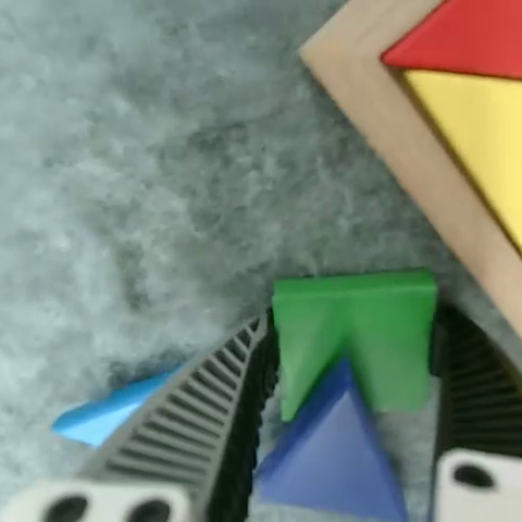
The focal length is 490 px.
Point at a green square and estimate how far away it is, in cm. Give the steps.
Position in the image: (361, 348)
Opposite edges: (280, 350), (429, 339)
Size in the image = √((429 - 280)² + (350 - 339)²) = 149 px
Actual size ≈ 3.4 cm
Depth = focal length · actual size / size in the image = 490 · 3.4 / 149 = 11.2 cm
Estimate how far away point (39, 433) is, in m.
0.133
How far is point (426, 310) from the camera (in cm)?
10.7
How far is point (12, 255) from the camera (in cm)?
11.0
